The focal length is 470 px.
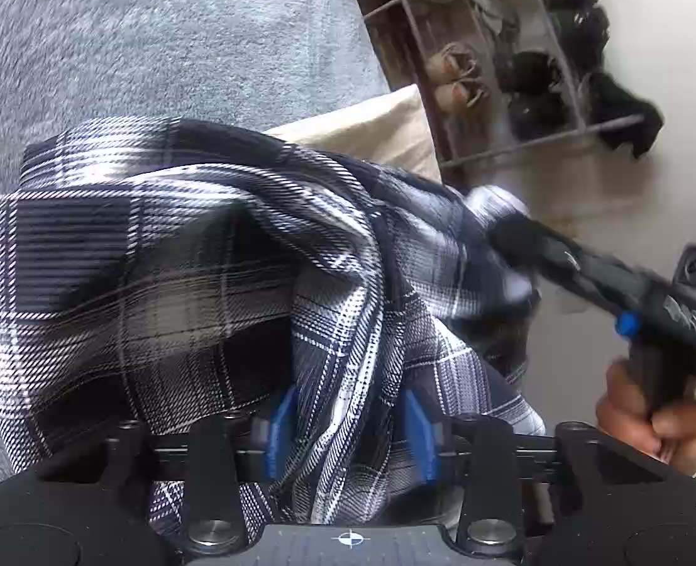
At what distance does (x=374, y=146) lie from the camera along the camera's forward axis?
24.7 centimetres

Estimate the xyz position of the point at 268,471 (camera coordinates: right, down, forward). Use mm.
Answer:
(-17, 40, 93)

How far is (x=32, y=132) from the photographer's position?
0.183m

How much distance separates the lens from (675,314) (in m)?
0.213

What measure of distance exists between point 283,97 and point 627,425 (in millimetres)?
315

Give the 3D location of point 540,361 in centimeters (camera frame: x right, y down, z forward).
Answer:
(63.8, 26.2, 144.1)

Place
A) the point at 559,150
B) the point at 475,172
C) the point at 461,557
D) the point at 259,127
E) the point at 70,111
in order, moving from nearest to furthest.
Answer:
1. the point at 461,557
2. the point at 70,111
3. the point at 259,127
4. the point at 559,150
5. the point at 475,172

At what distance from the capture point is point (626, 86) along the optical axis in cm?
93.4

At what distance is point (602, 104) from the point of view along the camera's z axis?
2.793 ft

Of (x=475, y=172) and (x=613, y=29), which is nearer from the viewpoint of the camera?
(x=613, y=29)

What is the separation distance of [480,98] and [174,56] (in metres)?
0.973

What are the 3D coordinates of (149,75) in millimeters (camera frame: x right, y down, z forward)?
(-113, -118, 231)

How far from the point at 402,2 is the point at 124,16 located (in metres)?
1.036

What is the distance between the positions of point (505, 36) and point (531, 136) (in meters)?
0.256

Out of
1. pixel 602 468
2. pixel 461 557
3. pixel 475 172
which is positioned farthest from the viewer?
pixel 475 172

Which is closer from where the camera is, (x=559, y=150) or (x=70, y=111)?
(x=70, y=111)

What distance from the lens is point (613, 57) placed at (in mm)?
924

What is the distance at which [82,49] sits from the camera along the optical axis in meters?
0.200

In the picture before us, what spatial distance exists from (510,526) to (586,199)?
4.157 feet

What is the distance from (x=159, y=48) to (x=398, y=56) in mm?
1050

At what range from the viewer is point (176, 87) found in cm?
24.4

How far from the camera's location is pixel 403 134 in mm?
262
